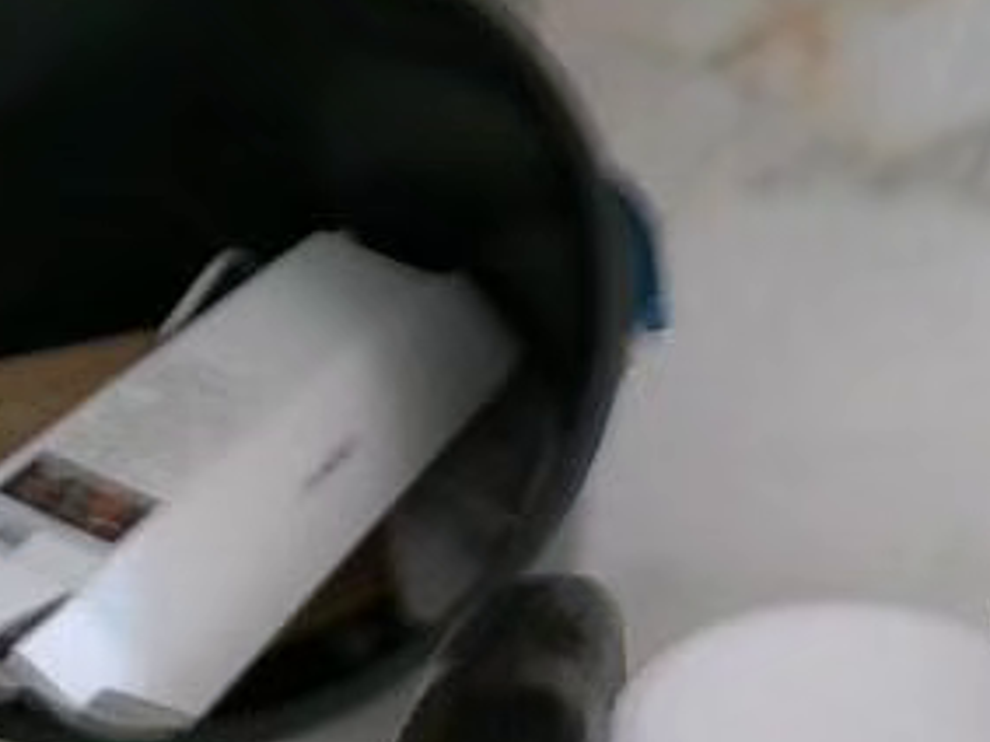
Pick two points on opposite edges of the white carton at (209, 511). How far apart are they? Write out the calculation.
True span ≈ 11.6 cm
Endpoints: (115, 383), (287, 617)
Apparent span = √((287 - 115)² + (617 - 383)²) = 290 px
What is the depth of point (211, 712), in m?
0.49
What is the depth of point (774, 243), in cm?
74.9
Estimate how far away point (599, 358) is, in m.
0.46
